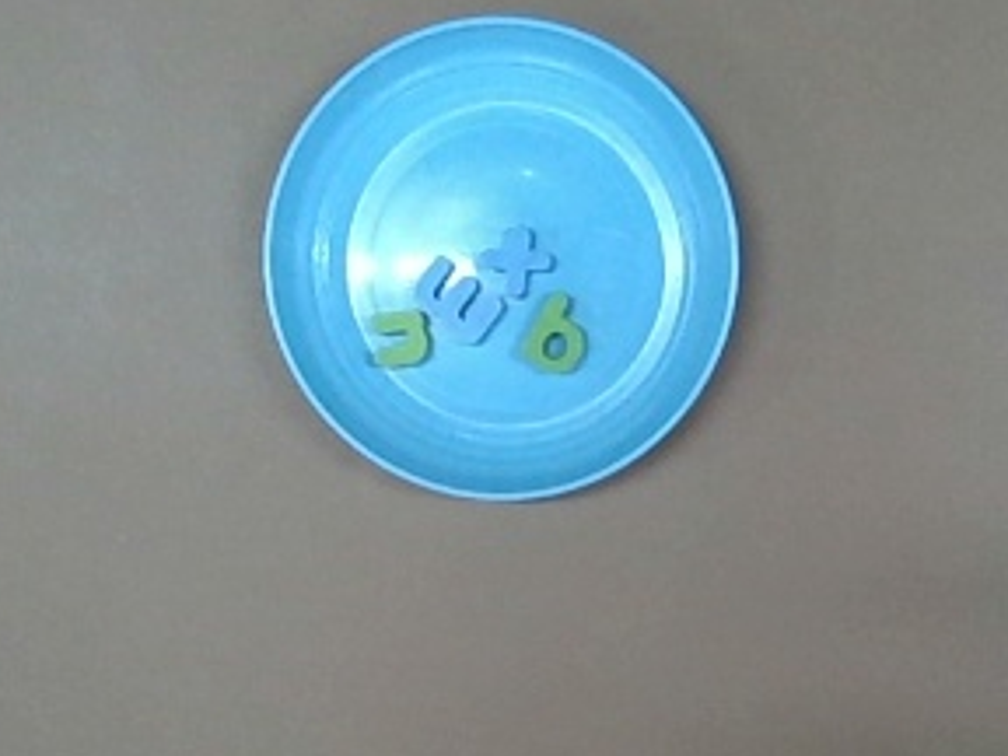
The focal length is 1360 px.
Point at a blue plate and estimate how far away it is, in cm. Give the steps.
Position in the image: (502, 239)
Opposite edges: (502, 19), (502, 498)
Size in pixels = 498 - 19 = 479 px
Actual size ~ 20.0 cm
Depth = focal length * actual size / size in pixels = 1360 * 20.0 / 479 = 56.8 cm
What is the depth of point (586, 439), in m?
0.59
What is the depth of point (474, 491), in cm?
58.5
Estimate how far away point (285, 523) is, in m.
0.61
